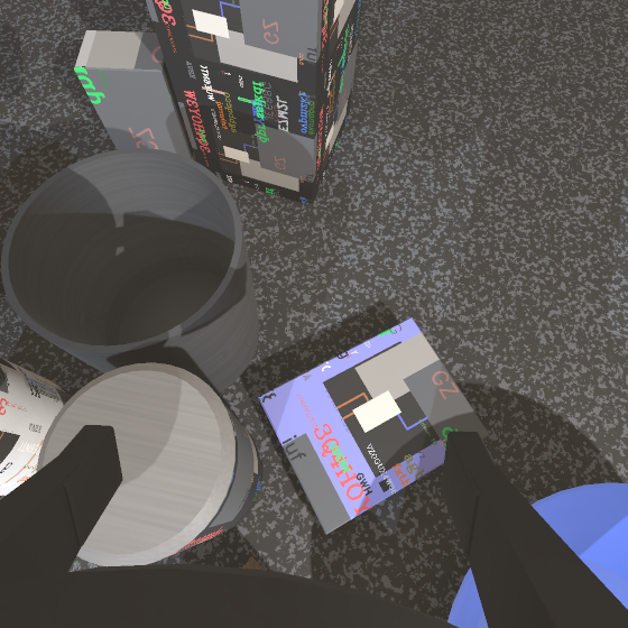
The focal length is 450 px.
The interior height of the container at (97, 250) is 11 cm.
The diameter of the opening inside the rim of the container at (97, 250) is 9 cm.
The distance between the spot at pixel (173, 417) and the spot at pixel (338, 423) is 12 cm.
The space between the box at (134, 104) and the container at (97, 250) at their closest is 8 cm.
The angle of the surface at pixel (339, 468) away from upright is 90 deg.
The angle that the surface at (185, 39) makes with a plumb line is 0 deg.
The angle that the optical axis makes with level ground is 68 deg.
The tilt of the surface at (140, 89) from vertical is 0 deg.
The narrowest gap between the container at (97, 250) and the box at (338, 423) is 2 cm.
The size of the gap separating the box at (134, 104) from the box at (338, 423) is 18 cm.
